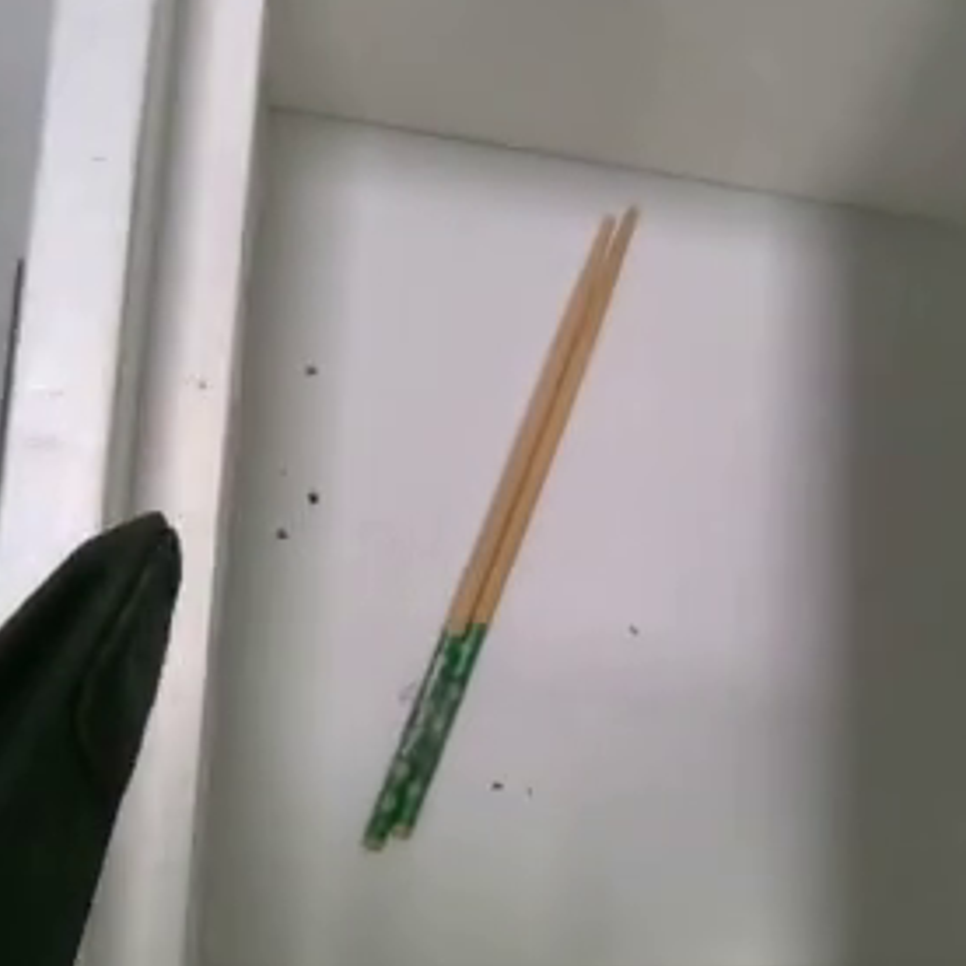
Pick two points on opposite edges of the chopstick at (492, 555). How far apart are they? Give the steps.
True size: about 23.7 cm
Edges: (383, 846), (621, 218)
Size in pixels = sqrt((621 - 383)^2 + (846 - 218)^2) = 672 px
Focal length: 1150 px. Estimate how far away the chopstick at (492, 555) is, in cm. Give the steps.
Depth = focal length * true size / size in pixels = 1150 * 23.7 / 672 = 40.6 cm
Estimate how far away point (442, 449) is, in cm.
39.3
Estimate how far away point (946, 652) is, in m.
0.42
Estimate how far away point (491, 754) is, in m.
0.38
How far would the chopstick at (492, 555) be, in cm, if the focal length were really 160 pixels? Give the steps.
Depth = focal length * true size / size in pixels = 160 * 23.7 / 672 = 5.6 cm
